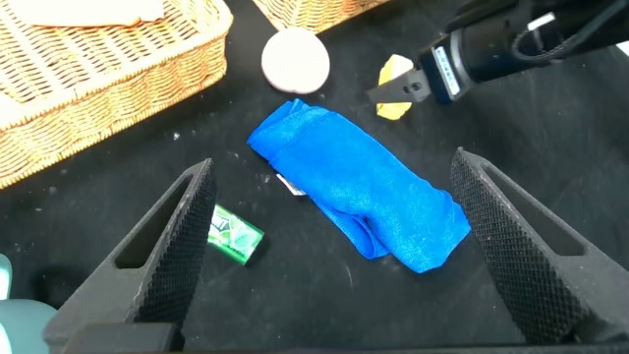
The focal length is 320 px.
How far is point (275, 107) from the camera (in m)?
0.331
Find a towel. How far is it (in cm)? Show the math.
Location: (359, 192)
Opposite edges: (264, 120), (448, 255)
Size in the image = √((448 - 264)² + (255 - 120)²) = 228 px
Real size ≈ 19.8 cm
Depth = focal length × real size / size in the image = 320 × 19.8 / 228 = 27.8 cm
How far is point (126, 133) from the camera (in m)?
0.281
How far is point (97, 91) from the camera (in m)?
0.227
